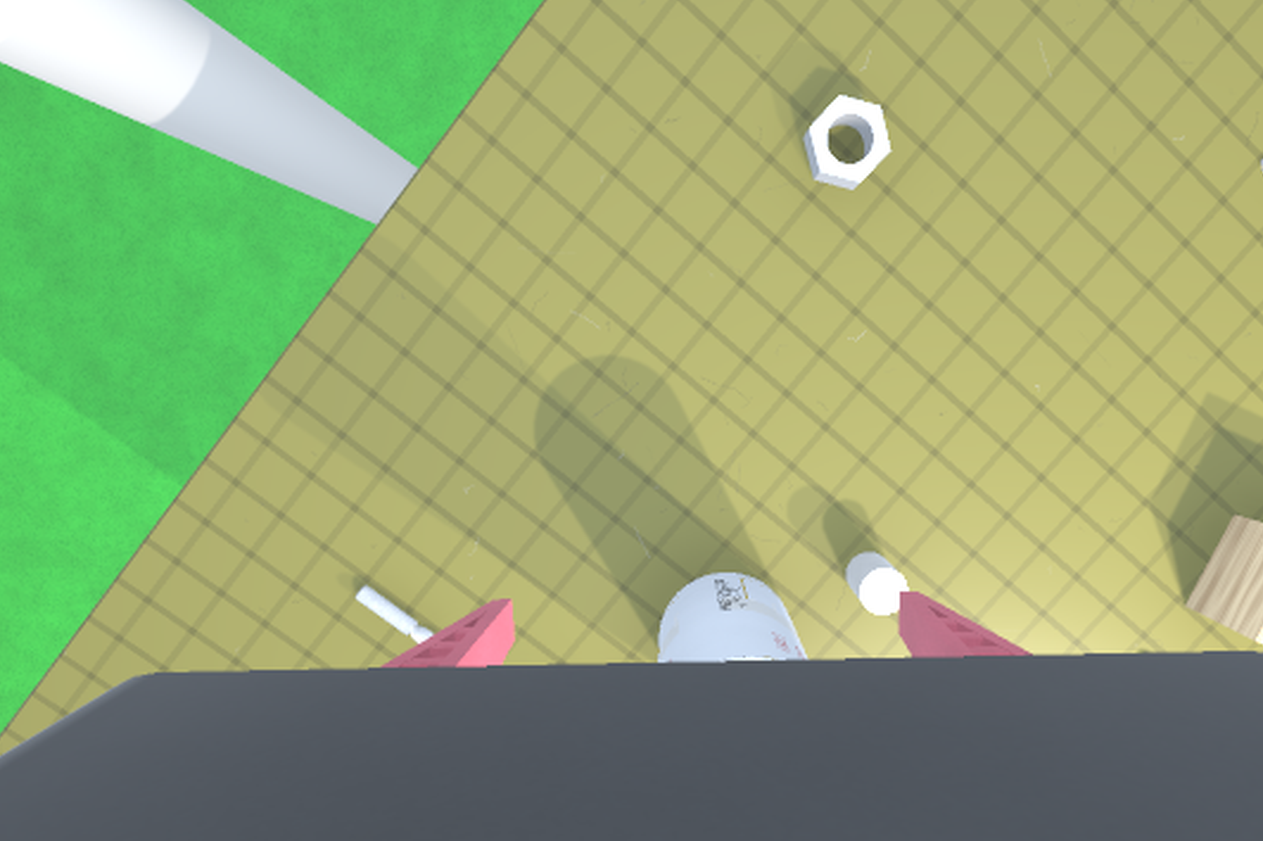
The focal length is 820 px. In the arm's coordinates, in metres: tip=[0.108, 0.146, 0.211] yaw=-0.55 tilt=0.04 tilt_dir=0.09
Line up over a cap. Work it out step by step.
Cap: at (874, 583)
Spot straight below the gripper: (688, 465)
Error right in the image ≈ 0.085 m
Error up in the image ≈ -0.052 m
Image right, in the arm's axes = (cos(yaw), sin(yaw)) = (cos(-0.55), sin(-0.55)) = (0.853, -0.523)
Image up, in the arm's axes = (-sin(yaw), cos(yaw)) = (0.523, 0.853)
Move = error right * image right + error up * image up = 0.085 * (0.853, -0.523) + (-0.052) * (0.523, 0.853) = (0.045, -0.089) m
Goal = tip + move = (0.108, 0.146) + (0.045, -0.089) = (0.153, 0.057) m
Length of the move = sqrt(0.045^2 + (-0.089)^2) = 0.100 m
Already lined up (within 0.02 m)? 0.100 >= 0.02, so no
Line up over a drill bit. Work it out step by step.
Drill bit: at (392, 614)
Spot straight below the gripper: (688, 465)
Error right in the image ≈ -0.144 m
Error up in the image ≈ -0.069 m
Image right, in the arm's axes = (cos(yaw), sin(yaw)) = (cos(-0.55), sin(-0.55)) = (0.853, -0.523)
Image up, in the arm's axes = (-sin(yaw), cos(yaw)) = (0.523, 0.853)
Move = error right * image right + error up * image up = -0.144 * (0.853, -0.523) + (-0.069) * (0.523, 0.853) = (-0.159, 0.016) m
Goal = tip + move = (0.108, 0.146) + (-0.159, 0.016) = (-0.051, 0.162) m
Length of the move = sqrt((-0.159)^2 + 0.016^2) = 0.160 m
Already lined up (within 0.02 m)? 0.160 >= 0.02, so no
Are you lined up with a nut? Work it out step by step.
Nut: at (867, 129)
Spot straight below the gripper: (688, 465)
Error right in the image ≈ 0.081 m
Error up in the image ≈ 0.148 m
Image right, in the arm's axes = (cos(yaw), sin(yaw)) = (cos(-0.55), sin(-0.55)) = (0.853, -0.523)
Image up, in the arm's axes = (-sin(yaw), cos(yaw)) = (0.523, 0.853)
Move = error right * image right + error up * image up = 0.081 * (0.853, -0.523) + 0.148 * (0.523, 0.853) = (0.146, 0.084) m
Goal = tip + move = (0.108, 0.146) + (0.146, 0.084) = (0.254, 0.230) m
Length of the move = sqrt(0.146^2 + 0.084^2) = 0.168 m
Lined up (within 0.02 m)? 0.168 >= 0.02, so no
